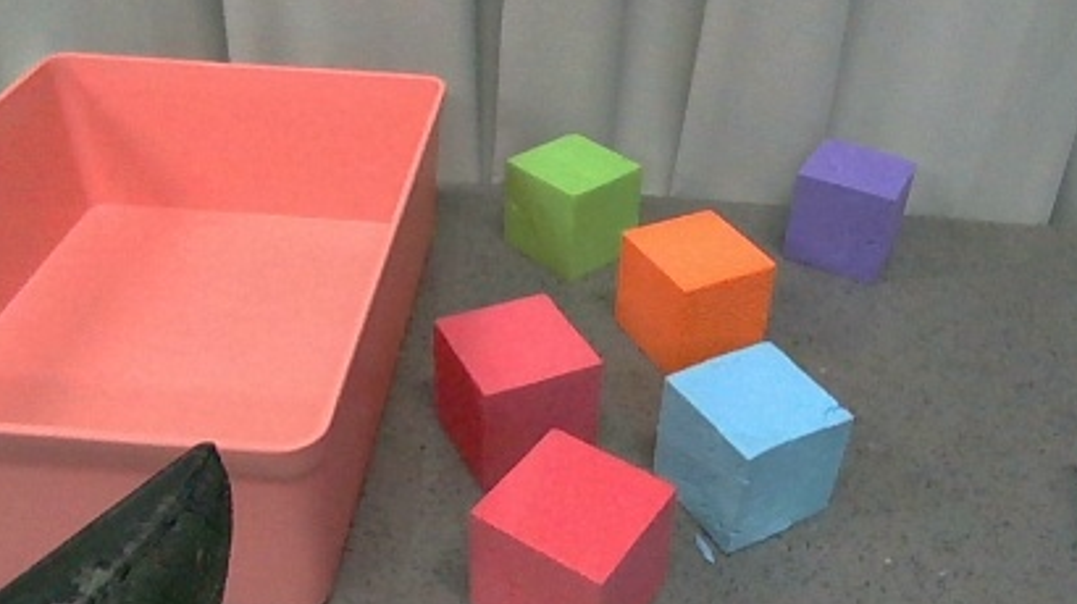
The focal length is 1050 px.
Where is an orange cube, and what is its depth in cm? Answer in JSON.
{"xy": [697, 284], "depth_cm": 53.4}
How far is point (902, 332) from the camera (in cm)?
61.6
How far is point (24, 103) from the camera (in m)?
0.593
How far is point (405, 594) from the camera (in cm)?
43.5
